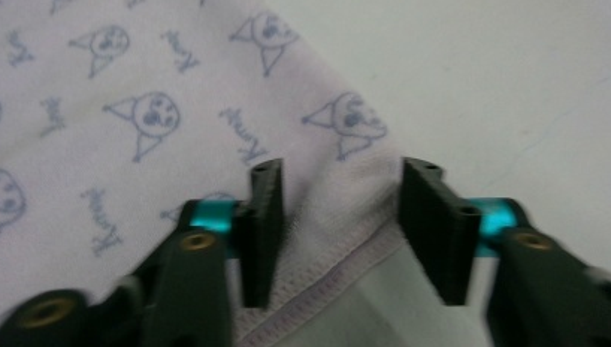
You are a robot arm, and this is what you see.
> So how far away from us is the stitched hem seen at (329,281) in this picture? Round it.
3 inches
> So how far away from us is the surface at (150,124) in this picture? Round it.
5 inches
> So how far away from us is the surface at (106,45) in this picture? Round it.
6 inches
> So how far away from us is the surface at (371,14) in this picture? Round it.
6 inches
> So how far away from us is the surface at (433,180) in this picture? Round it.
3 inches
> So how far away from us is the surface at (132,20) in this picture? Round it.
6 inches
